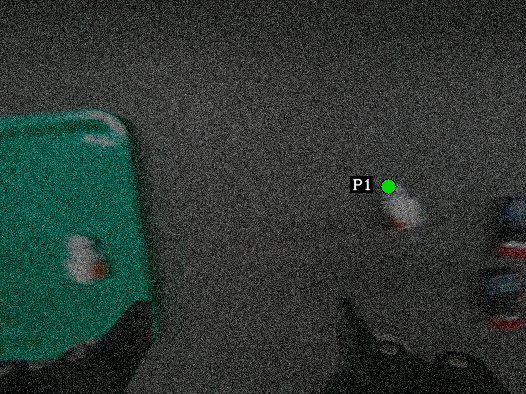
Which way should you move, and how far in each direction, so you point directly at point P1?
Right: 16.6 cm; up: 5.8 cm
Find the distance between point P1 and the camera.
About 40.5 cm
